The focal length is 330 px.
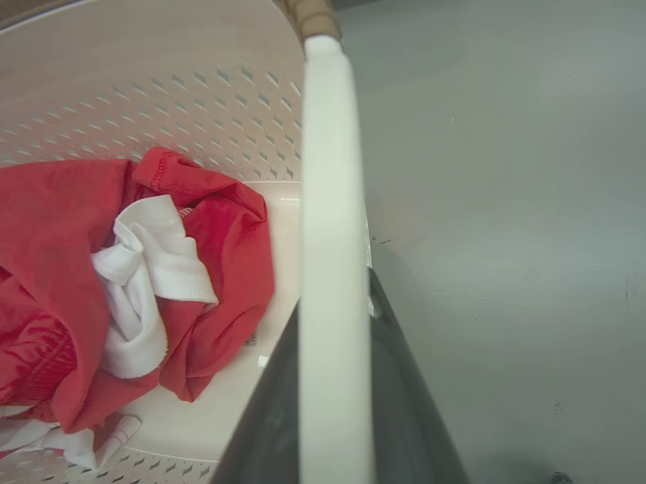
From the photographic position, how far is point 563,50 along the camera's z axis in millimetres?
308

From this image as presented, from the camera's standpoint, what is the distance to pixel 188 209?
8.92 inches

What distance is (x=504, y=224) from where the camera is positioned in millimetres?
264

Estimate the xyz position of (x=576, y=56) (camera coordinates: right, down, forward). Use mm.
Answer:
(245, -181, 306)

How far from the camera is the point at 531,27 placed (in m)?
0.32

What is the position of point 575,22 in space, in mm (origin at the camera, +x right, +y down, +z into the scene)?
(252, -221, 316)

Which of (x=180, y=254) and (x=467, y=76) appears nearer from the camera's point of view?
(x=180, y=254)

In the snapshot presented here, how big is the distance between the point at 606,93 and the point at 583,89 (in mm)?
23

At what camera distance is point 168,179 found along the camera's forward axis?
8.51 inches

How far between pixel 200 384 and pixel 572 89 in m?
0.40

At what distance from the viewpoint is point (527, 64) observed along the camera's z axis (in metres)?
0.31

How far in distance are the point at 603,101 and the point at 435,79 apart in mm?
160

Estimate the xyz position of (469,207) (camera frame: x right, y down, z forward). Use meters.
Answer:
(0.125, -0.030, 0.276)

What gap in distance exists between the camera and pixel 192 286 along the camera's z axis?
0.19 metres

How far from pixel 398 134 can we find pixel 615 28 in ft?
0.80

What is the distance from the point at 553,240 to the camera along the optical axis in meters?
0.25

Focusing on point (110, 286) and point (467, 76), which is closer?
point (110, 286)

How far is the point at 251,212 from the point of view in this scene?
230 mm

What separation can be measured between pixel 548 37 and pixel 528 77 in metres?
0.05

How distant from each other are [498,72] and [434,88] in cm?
6.3
